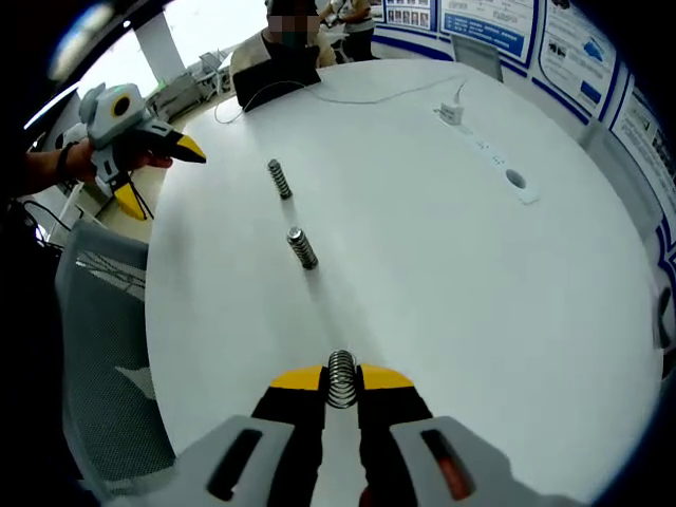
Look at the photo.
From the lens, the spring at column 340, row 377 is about 4.1 inches away.
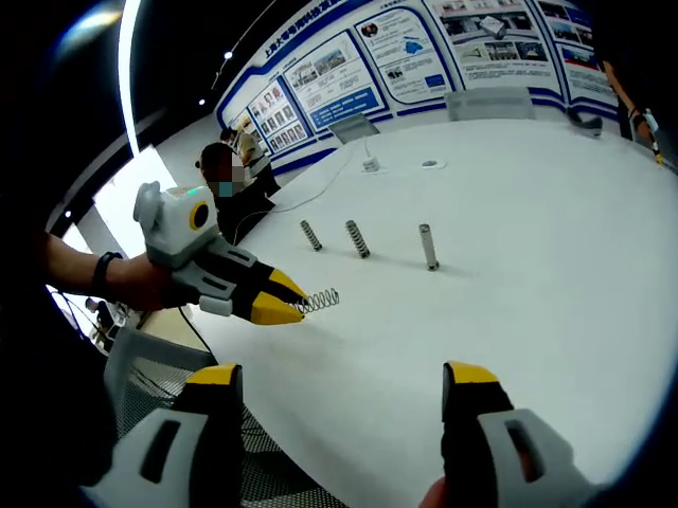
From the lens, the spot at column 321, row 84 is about 79.8 inches away.
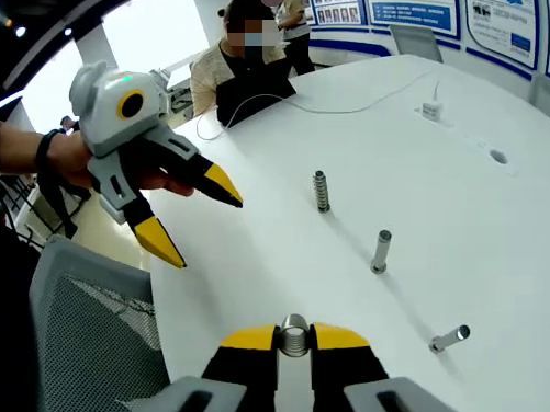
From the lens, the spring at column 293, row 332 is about 4.0 inches away.
